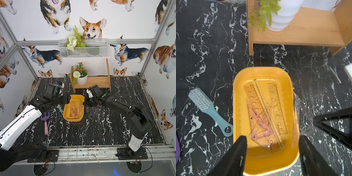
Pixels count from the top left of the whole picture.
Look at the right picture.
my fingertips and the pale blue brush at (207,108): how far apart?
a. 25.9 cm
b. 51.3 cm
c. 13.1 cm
a. 25.9 cm
